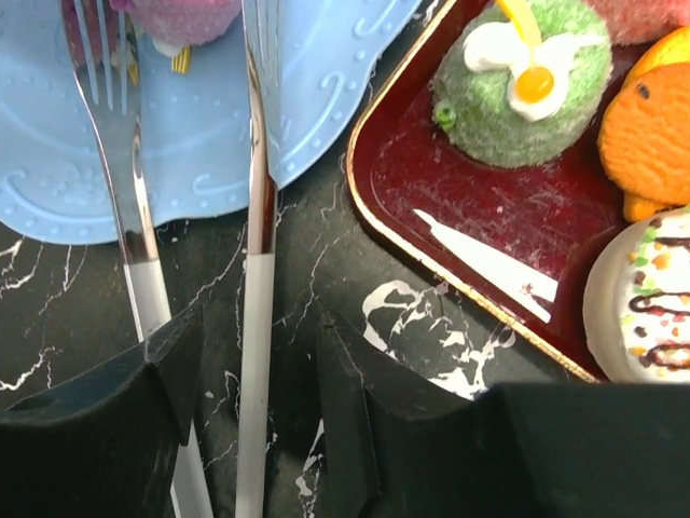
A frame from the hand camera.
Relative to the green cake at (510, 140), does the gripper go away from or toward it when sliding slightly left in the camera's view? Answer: away from
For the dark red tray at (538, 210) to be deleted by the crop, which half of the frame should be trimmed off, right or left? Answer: right
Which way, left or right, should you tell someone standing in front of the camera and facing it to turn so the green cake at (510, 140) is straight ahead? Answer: left
